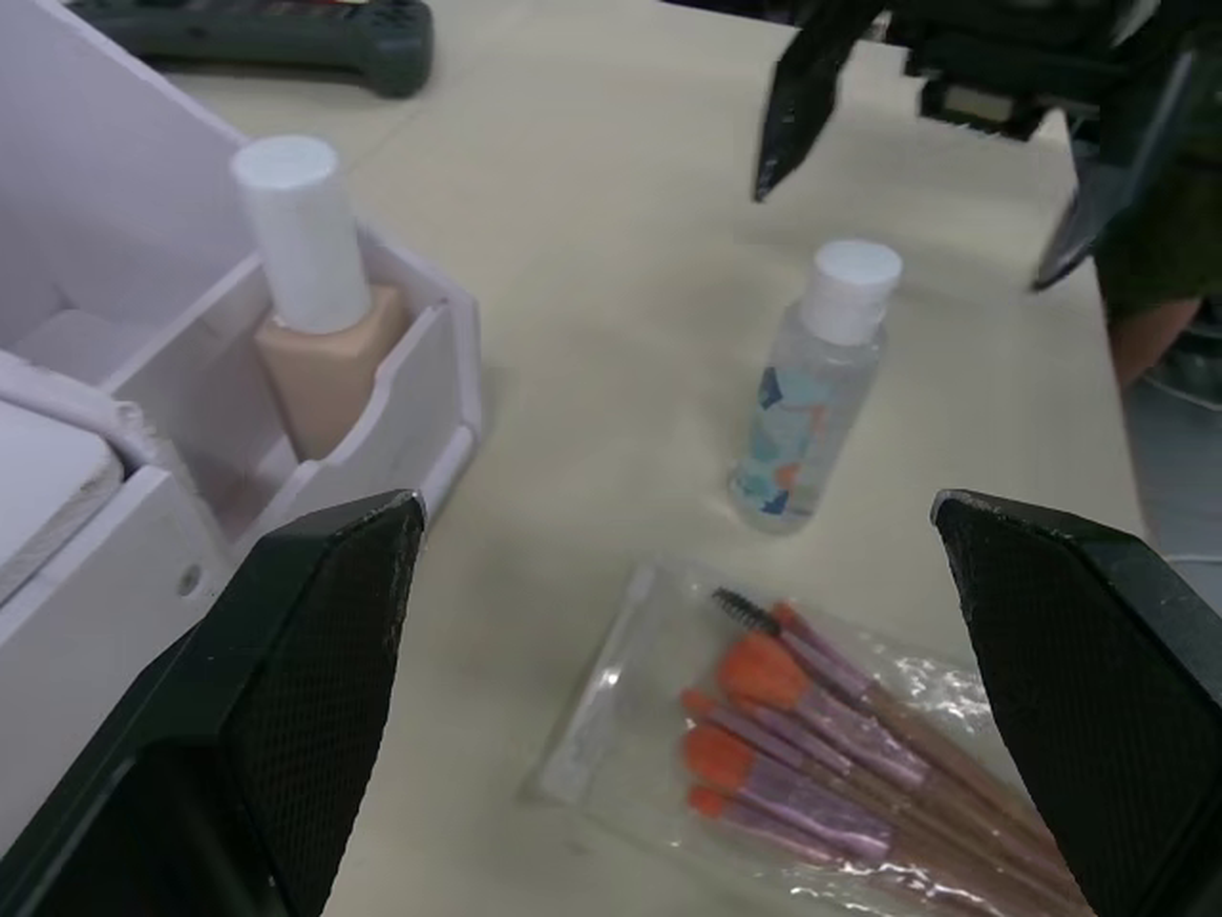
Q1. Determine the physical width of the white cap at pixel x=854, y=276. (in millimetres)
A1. about 23 mm

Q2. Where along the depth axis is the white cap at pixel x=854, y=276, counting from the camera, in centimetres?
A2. about 20.4 cm

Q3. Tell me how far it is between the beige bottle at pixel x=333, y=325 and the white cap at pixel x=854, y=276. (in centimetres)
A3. about 14.5 cm

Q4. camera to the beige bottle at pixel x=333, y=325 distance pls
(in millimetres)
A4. about 213 mm

